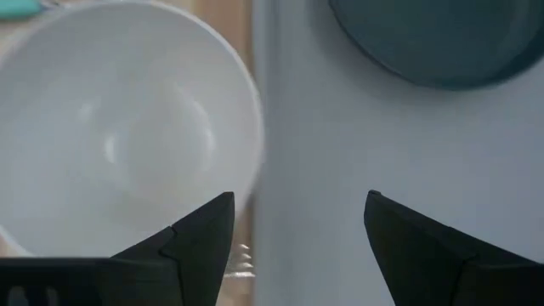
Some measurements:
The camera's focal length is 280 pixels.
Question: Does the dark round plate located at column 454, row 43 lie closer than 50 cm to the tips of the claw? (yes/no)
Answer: yes

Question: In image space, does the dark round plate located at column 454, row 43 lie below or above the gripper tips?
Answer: above

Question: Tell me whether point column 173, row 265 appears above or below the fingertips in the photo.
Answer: below

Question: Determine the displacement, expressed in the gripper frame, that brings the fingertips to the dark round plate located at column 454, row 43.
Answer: right 13.8 cm; up 6.2 cm; forward 14.7 cm

